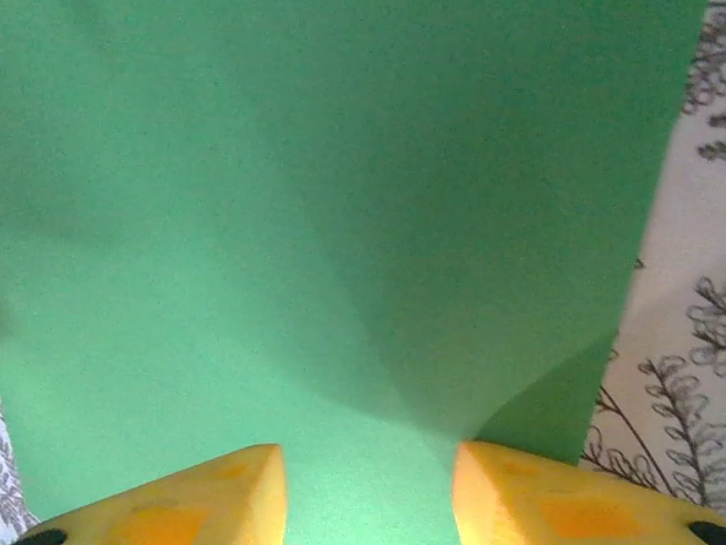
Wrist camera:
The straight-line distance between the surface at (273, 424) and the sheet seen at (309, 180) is 5.6 cm.
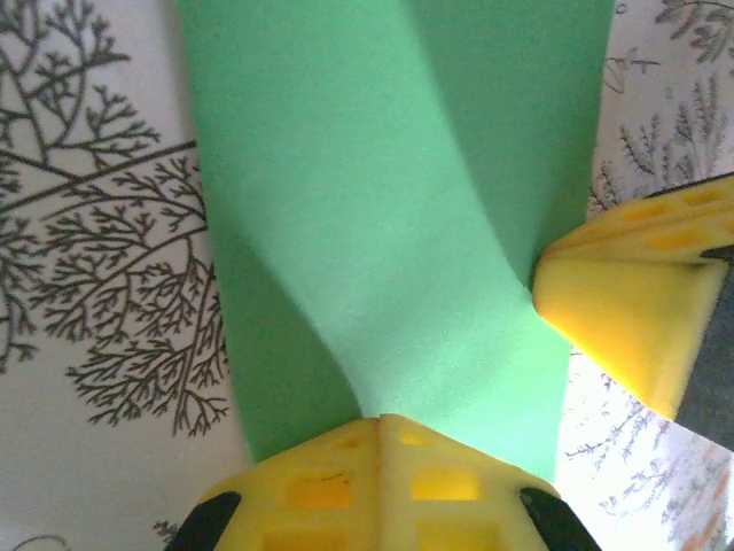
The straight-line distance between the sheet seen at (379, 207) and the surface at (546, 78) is 5.0 cm.
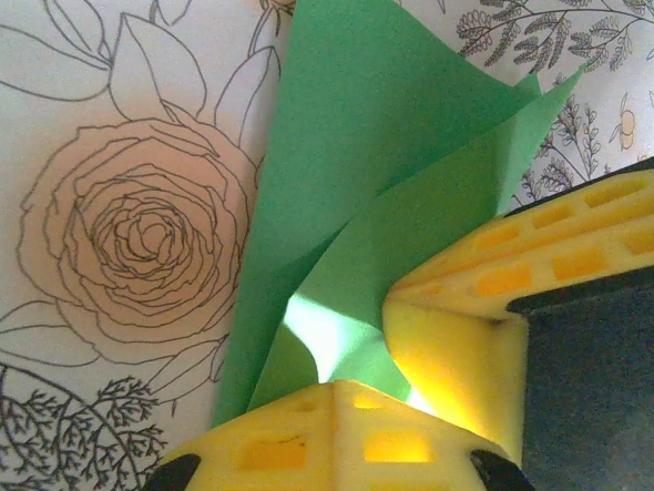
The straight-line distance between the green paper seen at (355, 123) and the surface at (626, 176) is 5.8 cm.
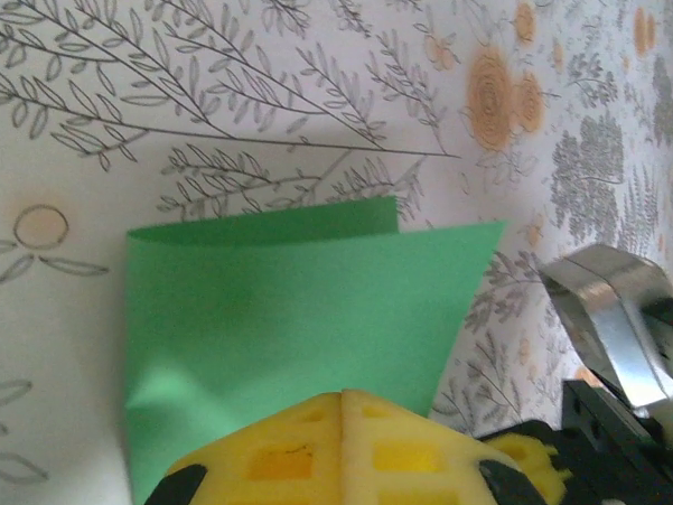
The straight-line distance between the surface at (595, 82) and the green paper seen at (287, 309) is 29.0 cm.
